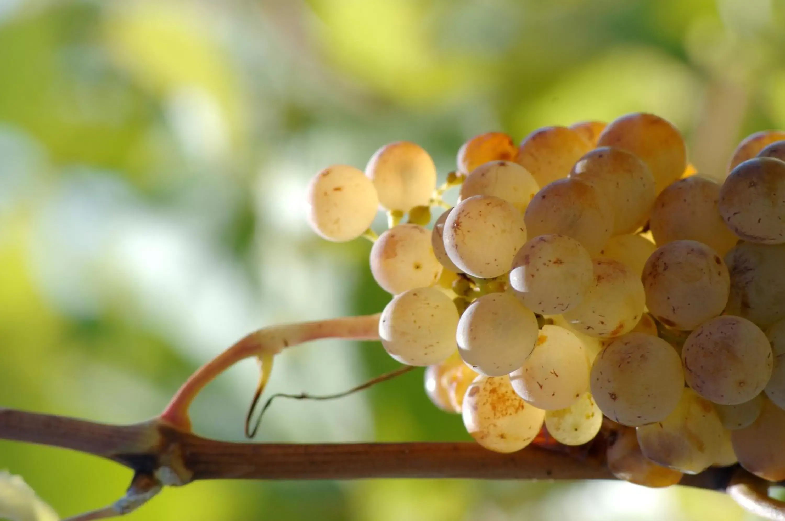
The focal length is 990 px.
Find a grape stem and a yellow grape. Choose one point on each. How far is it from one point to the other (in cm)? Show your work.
Grape stem: at (264, 354), depth ≈ 16.4 cm
Yellow grape: at (637, 379), depth ≈ 13.7 cm
Difference across the image ≈ 5.5 cm
Depth difference = 16.4 - 13.7 = 2.7 cm
Straight-line distance = √(difference across the image² + depth difference²) = √(5.5² + 2.7²) = 6.1 cm
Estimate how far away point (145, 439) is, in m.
0.156
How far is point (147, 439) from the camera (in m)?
0.156
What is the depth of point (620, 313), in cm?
14.0
